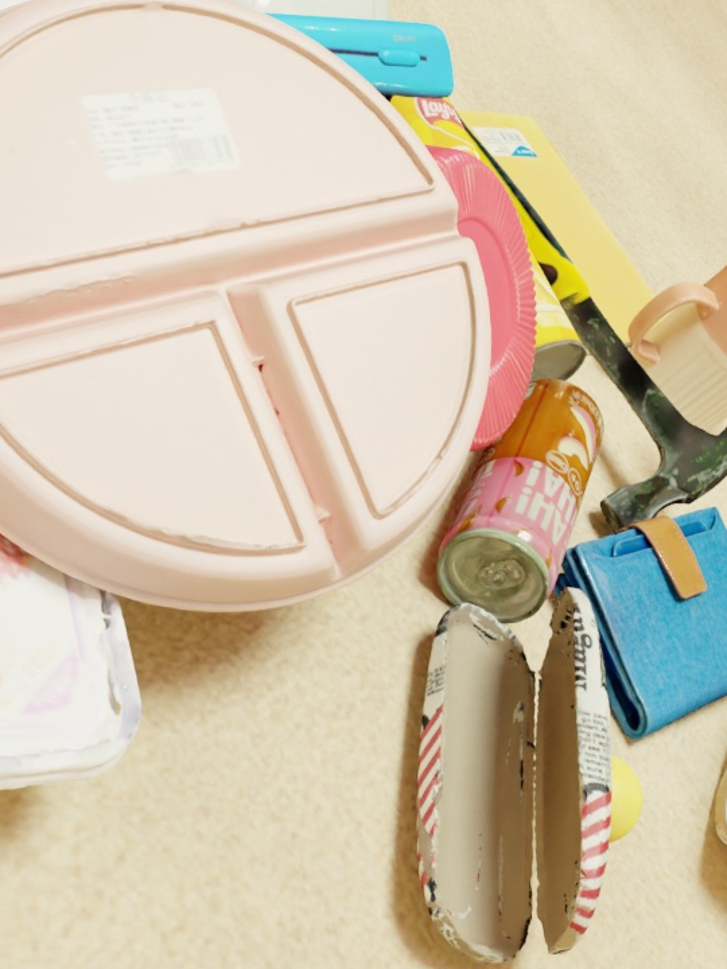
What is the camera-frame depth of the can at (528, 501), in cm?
63.4
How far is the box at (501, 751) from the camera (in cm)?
51.6
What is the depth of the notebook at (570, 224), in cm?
87.6
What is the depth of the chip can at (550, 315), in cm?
71.7
